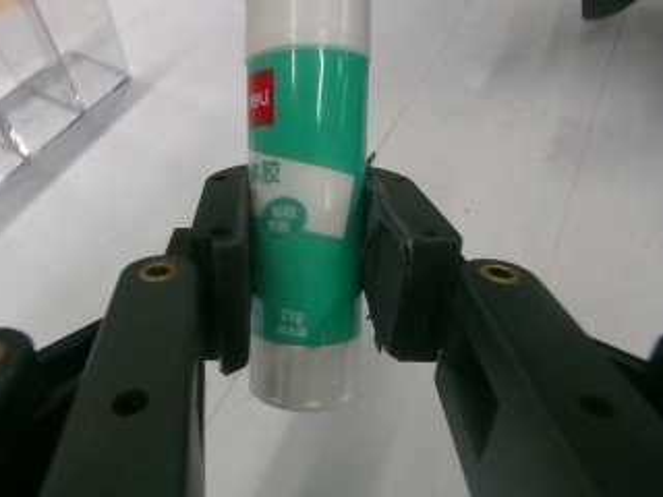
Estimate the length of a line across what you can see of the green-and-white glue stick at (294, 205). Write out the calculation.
Physical span ≈ 2.2 cm
Opposite edges: (253, 205), (361, 205)
Apparent span = 361 - 253 = 108 px
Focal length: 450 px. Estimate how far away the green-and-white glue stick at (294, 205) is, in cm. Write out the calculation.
Depth = focal length × physical span / apparent span = 450 × 2.2 / 108 = 9.2 cm
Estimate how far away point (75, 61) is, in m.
0.236
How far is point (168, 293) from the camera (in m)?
0.073
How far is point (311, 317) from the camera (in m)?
0.091
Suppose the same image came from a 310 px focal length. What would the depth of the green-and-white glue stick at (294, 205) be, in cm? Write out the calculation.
Depth = focal length × physical span / apparent span = 310 × 2.2 / 108 = 6.3 cm
